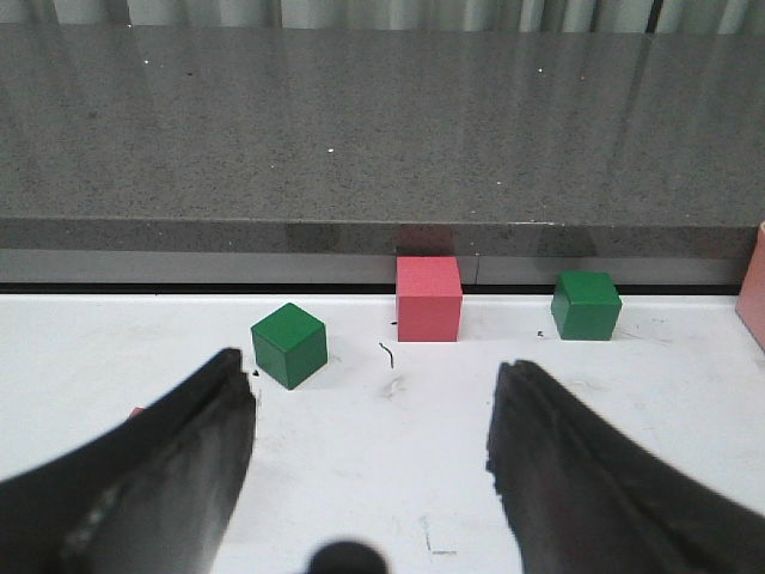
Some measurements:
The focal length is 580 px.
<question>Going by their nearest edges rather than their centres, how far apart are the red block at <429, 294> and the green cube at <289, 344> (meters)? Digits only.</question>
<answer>0.070</answer>
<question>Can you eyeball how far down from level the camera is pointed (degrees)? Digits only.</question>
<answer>40</answer>
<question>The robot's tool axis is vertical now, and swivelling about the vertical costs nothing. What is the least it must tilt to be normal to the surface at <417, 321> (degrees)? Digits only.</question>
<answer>88</answer>
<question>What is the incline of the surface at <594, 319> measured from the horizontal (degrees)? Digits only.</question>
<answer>89</answer>
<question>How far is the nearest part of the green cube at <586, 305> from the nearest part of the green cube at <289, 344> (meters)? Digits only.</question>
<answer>0.224</answer>
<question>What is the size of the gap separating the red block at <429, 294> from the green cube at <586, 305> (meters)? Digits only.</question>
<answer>0.097</answer>
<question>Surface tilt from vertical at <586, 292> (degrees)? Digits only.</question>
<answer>89</answer>
